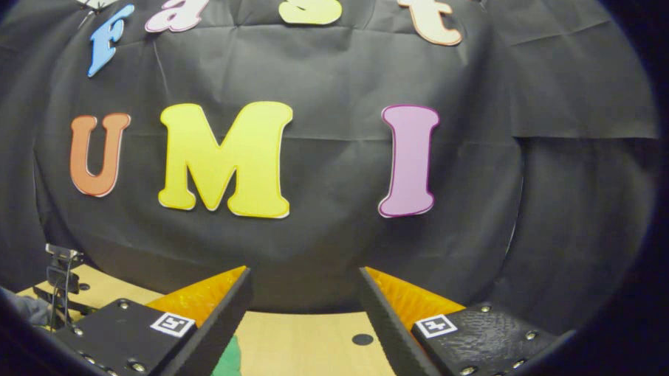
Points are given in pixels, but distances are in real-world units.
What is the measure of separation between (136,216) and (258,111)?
1.591 feet

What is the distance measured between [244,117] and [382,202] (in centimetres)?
41.7

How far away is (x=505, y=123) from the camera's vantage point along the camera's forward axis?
60.4cm

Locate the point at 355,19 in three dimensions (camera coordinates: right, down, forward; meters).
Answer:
(0.089, -0.593, 0.561)

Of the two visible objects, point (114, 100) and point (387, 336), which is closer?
point (387, 336)

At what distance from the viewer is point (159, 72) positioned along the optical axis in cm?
46.6

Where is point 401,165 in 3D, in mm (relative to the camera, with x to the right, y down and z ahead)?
(169, -61, 575)

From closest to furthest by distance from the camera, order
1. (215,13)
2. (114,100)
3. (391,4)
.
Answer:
(114,100), (215,13), (391,4)

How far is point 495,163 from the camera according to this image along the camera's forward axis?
24.09 inches

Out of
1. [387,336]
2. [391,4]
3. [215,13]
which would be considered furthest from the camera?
[391,4]

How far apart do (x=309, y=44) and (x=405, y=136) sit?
0.395m

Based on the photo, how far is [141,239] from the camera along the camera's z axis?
491mm

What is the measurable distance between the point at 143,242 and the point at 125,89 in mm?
538

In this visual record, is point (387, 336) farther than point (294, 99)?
No

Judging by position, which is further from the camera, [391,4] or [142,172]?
[391,4]

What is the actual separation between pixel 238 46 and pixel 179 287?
2.730 ft

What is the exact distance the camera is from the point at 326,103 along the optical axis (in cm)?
56.0

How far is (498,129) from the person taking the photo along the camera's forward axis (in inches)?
23.77

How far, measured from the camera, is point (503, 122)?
1.981 ft

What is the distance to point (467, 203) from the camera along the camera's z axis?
0.612 metres

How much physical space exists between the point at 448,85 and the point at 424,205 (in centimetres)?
40.0

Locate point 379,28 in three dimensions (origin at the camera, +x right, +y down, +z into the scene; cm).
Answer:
(16.2, -55.9, 57.2)

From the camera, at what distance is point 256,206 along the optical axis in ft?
1.775
